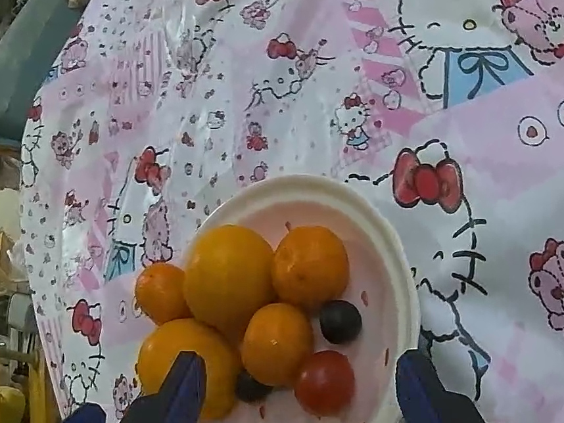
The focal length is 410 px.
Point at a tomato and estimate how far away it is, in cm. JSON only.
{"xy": [324, 387], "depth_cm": 18.5}
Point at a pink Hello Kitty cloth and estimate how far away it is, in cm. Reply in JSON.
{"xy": [558, 43], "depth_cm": 15.3}
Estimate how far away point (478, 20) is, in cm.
18.8
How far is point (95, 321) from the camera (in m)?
0.343
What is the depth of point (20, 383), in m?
1.684
